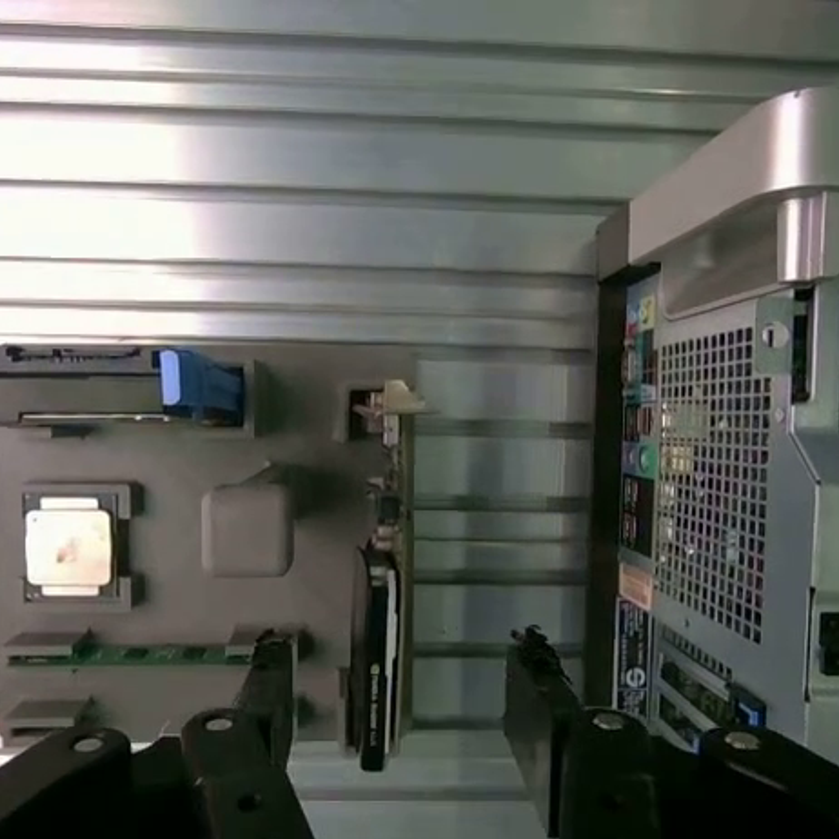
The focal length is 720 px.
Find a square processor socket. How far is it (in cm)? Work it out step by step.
Position in the image: (66, 536)
Edge pixels: (69, 505), (69, 596)
Span in pixels = 596 − 505 = 91 px
Real span ≈ 4.6 cm
Distance from the camera = focal length × real span / span in pixels = 720 × 4.6 / 91 = 36.4 cm
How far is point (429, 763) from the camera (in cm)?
38.5
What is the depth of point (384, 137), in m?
0.373
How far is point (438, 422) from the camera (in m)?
0.380
